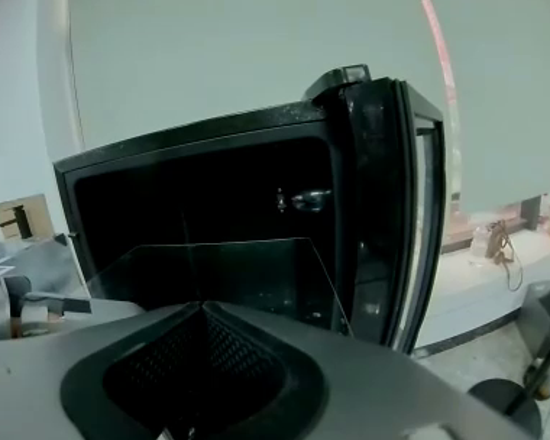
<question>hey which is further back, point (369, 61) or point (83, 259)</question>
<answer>Point (369, 61)</answer>
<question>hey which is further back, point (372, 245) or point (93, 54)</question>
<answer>Point (93, 54)</answer>
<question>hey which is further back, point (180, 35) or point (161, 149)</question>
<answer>Point (180, 35)</answer>
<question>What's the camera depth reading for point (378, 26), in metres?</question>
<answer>Around 0.646 m</answer>
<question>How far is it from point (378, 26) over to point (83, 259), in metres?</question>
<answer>Around 1.103 m</answer>
